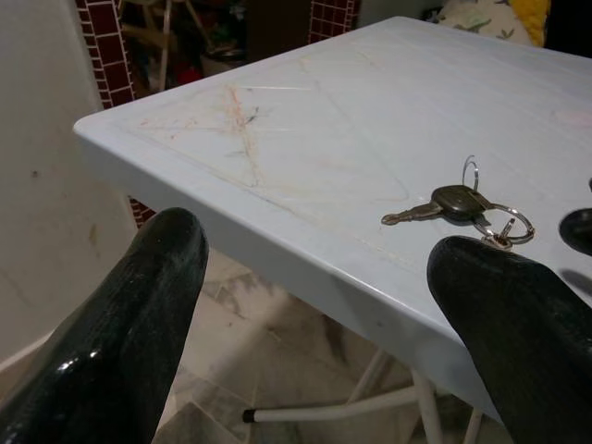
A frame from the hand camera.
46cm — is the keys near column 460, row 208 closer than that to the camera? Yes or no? Yes.
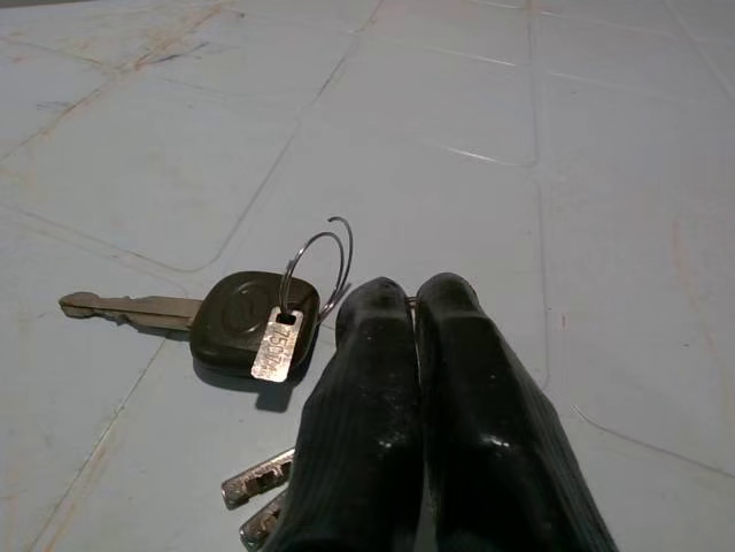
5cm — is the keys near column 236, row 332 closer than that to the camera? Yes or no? No.
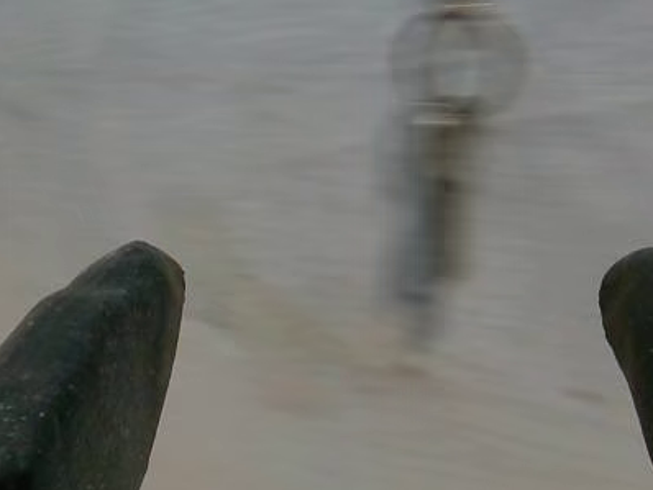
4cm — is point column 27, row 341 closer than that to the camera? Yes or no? No.
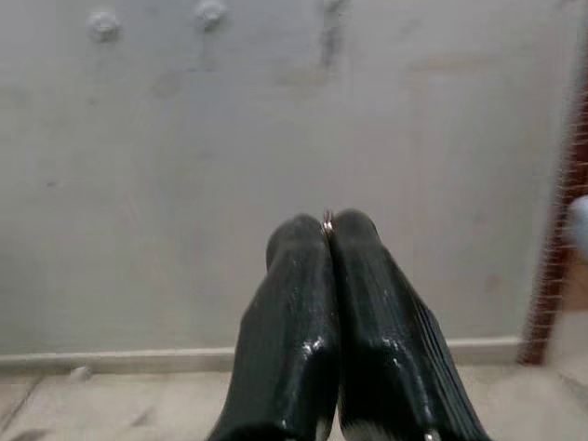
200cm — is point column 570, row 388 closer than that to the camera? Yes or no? Yes.
